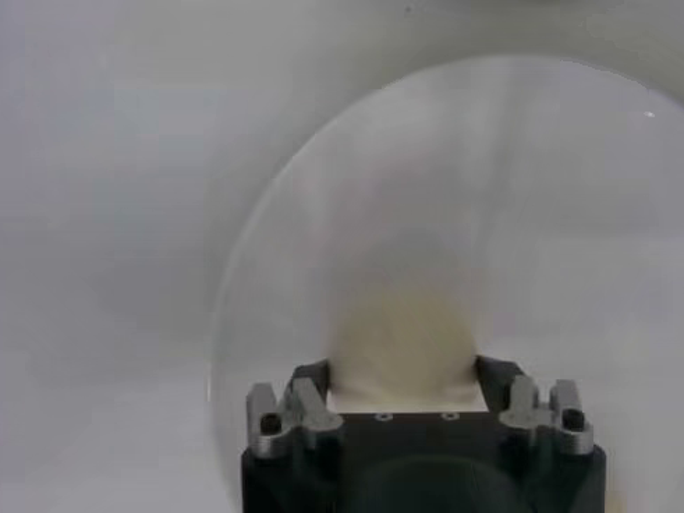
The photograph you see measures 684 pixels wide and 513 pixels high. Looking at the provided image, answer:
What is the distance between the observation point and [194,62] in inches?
9.42

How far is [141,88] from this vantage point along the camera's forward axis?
9.43 inches

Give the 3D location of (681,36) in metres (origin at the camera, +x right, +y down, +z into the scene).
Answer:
(0.193, -0.125, 0.243)

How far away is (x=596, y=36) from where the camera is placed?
0.794 ft

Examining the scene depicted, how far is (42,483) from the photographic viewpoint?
0.243 m

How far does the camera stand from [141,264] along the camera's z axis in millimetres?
241

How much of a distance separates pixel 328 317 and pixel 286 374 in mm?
42

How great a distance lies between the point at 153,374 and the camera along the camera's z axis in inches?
9.54

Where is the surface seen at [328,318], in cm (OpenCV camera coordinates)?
(-0.7, 3.2, 23.6)

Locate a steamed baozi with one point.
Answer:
[401, 345]

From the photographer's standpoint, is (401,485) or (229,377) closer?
(401,485)

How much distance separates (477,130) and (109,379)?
22.5 centimetres

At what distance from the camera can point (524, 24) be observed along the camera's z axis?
0.241 meters

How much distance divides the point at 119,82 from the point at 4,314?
0.419 feet

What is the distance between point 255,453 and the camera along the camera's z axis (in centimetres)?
14.6

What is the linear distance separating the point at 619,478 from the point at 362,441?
0.192 meters

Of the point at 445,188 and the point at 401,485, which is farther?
the point at 445,188
